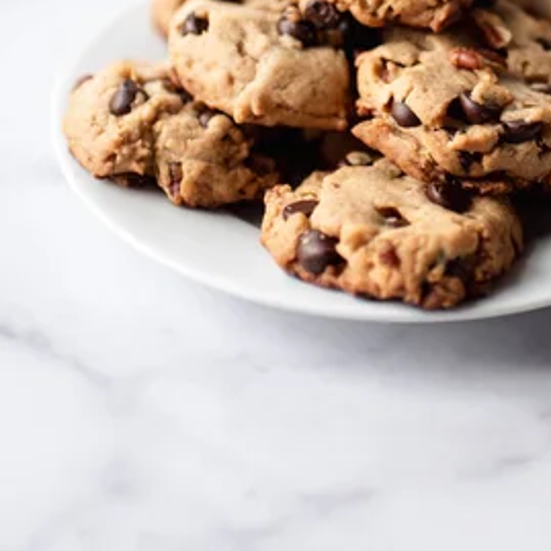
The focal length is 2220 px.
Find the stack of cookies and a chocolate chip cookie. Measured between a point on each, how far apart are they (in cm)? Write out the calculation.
Stack of cookies: at (392, 95), depth ≈ 63.2 cm
Chocolate chip cookie: at (390, 236), depth ≈ 60.0 cm
Offset in the image plane ≈ 3.7 cm
Depth offset = 63.2 − 60.0 = 3.2 cm
Distance = √(offset in the image plane² + depth offset²) = √(3.7² + 3.2²) = 4.9 cm
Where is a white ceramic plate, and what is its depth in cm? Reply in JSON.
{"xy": [527, 287], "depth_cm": 60.8}
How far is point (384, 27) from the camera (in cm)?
66.3
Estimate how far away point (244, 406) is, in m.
0.612
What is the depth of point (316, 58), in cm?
64.9
